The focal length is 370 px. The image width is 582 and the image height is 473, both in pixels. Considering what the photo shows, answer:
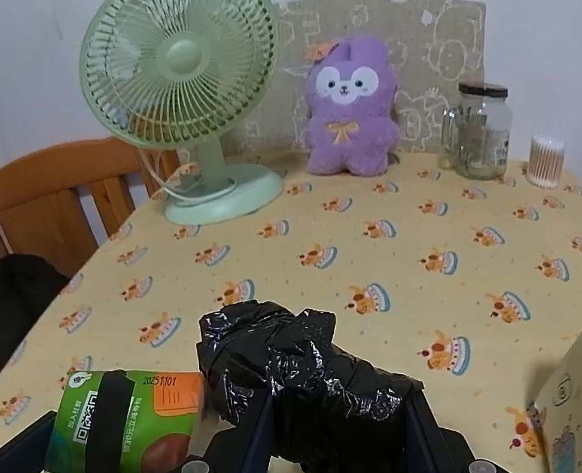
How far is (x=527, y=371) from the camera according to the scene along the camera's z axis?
0.654ft

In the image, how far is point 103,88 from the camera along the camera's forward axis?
1.076 feet

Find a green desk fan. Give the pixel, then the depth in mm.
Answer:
(180, 94), 349 mm

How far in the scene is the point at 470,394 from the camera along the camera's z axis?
0.639 ft

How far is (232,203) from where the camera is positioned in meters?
0.468

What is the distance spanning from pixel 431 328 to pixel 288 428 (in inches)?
7.09

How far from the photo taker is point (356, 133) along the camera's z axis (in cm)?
49.7

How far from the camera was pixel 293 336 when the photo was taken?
0.119 meters

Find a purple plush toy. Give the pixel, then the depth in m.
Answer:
(350,112), 0.490 m

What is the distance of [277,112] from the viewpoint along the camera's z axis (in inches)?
24.40

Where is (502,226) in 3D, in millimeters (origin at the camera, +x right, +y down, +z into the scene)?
(231, -19, 362)

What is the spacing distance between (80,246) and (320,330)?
2.953ft

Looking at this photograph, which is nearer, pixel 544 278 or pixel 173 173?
pixel 544 278

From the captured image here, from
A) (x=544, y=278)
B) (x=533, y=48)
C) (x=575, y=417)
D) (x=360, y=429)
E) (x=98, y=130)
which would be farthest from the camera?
(x=98, y=130)

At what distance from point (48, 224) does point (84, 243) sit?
12.2 centimetres

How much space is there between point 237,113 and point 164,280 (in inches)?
7.89

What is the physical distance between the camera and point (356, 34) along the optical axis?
0.525m

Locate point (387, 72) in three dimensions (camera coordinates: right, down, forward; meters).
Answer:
(0.131, -0.245, 0.489)

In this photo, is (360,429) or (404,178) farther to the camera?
(404,178)

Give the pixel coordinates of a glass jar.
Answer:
[482, 133]

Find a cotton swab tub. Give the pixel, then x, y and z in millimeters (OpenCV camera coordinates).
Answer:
(546,161), at (361, -128, 438)
